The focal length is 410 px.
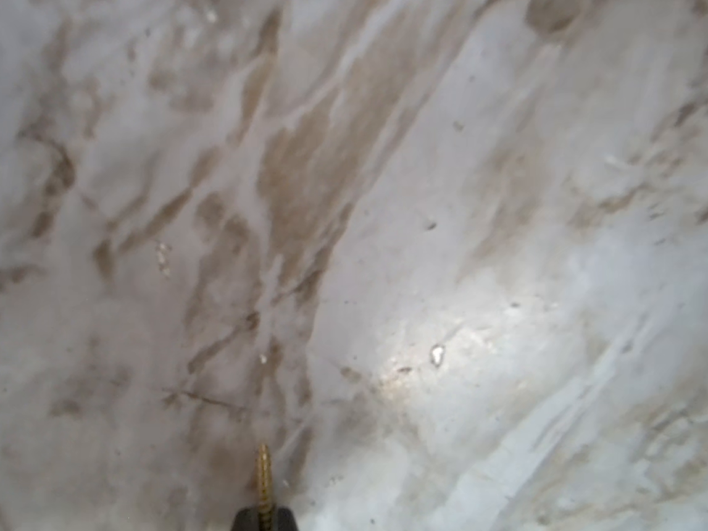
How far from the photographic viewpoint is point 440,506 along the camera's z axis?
0.102m

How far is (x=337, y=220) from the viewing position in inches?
3.19

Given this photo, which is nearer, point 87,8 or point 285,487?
point 87,8

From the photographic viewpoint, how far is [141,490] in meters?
0.086

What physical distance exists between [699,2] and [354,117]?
0.193ft

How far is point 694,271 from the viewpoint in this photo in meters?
0.099

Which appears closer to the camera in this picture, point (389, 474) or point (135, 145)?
point (135, 145)

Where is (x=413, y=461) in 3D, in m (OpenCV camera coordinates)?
(0.013, 0.042, 0.098)

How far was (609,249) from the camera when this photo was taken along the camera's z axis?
9.4cm

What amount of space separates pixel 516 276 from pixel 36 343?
0.098m

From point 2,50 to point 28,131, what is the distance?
0.012m

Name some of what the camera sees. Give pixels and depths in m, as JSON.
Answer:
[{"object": "thin gold screw", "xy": [265, 473], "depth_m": 0.091}]

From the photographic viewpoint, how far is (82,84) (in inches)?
2.60

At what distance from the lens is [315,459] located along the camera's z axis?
93mm

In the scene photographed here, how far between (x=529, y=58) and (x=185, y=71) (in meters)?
0.059

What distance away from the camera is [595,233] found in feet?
0.303

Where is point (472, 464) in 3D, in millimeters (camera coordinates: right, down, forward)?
(26, 43, 101)

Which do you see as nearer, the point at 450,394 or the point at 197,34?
the point at 197,34
